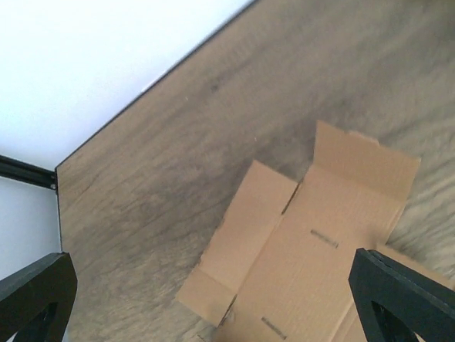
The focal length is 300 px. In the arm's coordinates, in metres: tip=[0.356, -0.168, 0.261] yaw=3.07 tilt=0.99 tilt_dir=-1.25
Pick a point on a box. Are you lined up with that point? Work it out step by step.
Box: at (267, 282)
Spot straight below the gripper: (345, 290)
Gap right in the picture ≈ -0.078 m
Gap up in the picture ≈ 0.011 m
Picture right, in the arm's axes = (cos(yaw), sin(yaw)) = (cos(3.07), sin(3.07)) = (-0.997, 0.072)
Picture up, in the arm's axes = (-sin(yaw), cos(yaw)) = (-0.072, -0.997)
Move = gap right × picture right + gap up × picture up = -0.078 × (-0.997, 0.072) + 0.011 × (-0.072, -0.997) = (0.077, -0.017) m
New position = tip + move = (0.356, -0.168) + (0.077, -0.017) = (0.433, -0.185) m
Length of the move = √(0.077² + (-0.017)²) = 0.079 m
Lined up (within 0.02 m)? 0.079 ≥ 0.02, so no
